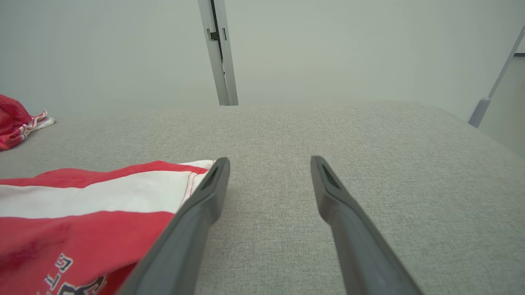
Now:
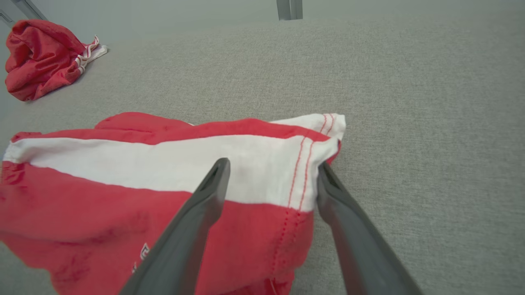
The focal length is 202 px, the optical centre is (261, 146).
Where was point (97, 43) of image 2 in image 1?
[44, 116]
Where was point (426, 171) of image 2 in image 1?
[290, 197]
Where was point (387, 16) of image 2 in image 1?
[283, 105]
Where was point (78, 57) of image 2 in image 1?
[23, 126]
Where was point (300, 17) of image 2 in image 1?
[236, 104]
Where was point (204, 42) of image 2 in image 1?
[148, 118]
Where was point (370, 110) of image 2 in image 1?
[260, 161]
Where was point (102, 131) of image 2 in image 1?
[39, 179]
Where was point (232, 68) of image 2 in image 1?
[166, 137]
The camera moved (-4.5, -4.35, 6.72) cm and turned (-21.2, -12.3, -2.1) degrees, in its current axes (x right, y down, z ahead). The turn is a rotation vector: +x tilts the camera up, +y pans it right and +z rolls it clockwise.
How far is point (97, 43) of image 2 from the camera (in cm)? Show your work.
Match in image 1: (44, 116)
Lens distortion: too large to triangulate
Estimated depth ≈ 45.0 cm
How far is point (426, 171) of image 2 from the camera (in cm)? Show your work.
Match in image 1: (290, 197)
Lens distortion: small
Without the rotation = (290, 197) rotated by (21.2, 12.3, 2.1) degrees = (335, 123)
Shift in x = 335 - 426 = -91 px
Pixels from centre = 335 - 261 = 74 px
Depth = (focal length * move right - pixels from centre * move ahead) / shift = (202 * (-4.5) - 74 * 6.72) / (-91) = (-909 - 497.28) / (-91) = -1406.28 / (-91) = 15.5 cm
